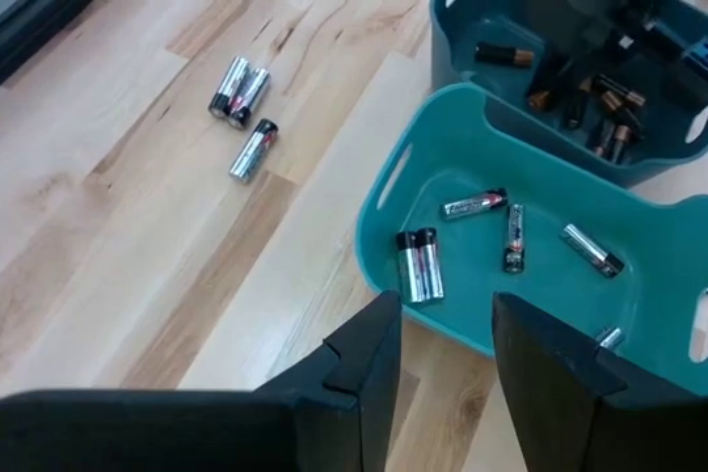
(1) If the silvery battery near (x=251, y=92) and the dark battery near (x=515, y=249) swapped places, which one would move leftward in the picture, the silvery battery near (x=251, y=92) or the dark battery near (x=515, y=249)?
Solution: the dark battery
(2) To help a person at the camera spot the dark battery near (x=515, y=249), should I tell them it's right or left of the silver-and-black battery near (x=244, y=165)?
Solution: right
(3) If a cloth is pulled across the picture starting from the left edge, which gets covered first: the silvery battery near (x=251, y=92) or the Duracell battery near (x=498, y=54)?
Solution: the silvery battery
(4) If the silver-and-black battery near (x=244, y=165) tows the Duracell battery near (x=498, y=54) behind it, which way is the pair heading in the image, right or left?
Solution: left
(5) If the picture loses rows of pixels from its top, does the silver-and-black battery near (x=244, y=165) outlast the Duracell battery near (x=498, y=54)?
Solution: yes
